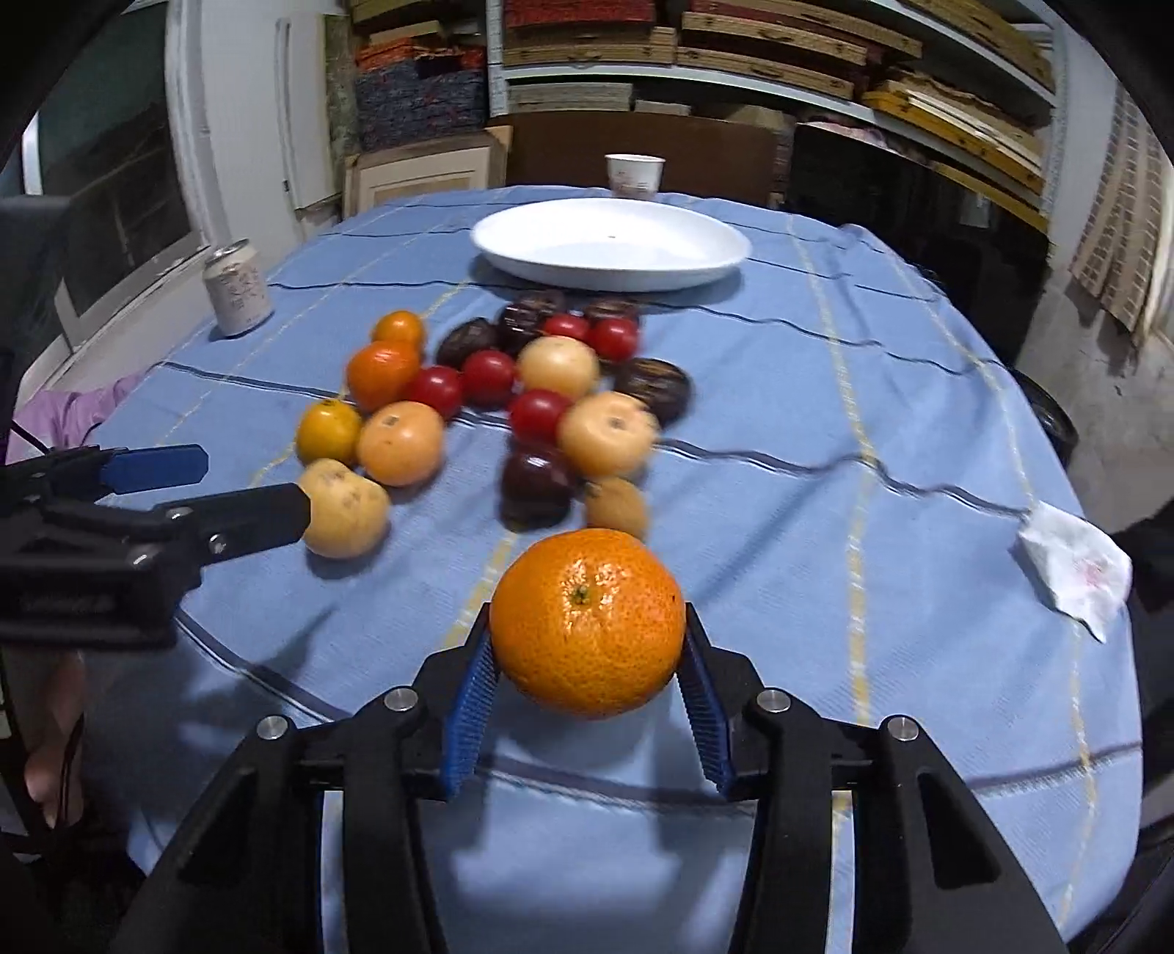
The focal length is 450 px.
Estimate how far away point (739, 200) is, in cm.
108.5
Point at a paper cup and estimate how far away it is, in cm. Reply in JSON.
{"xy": [633, 177], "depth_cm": 47.1}
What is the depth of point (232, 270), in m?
0.28
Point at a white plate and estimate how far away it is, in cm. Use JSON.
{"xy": [564, 243], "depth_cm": 40.6}
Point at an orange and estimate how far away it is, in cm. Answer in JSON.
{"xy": [585, 614], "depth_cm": 9.1}
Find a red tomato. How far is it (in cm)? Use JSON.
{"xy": [438, 385], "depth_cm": 21.4}
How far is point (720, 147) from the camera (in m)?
0.98
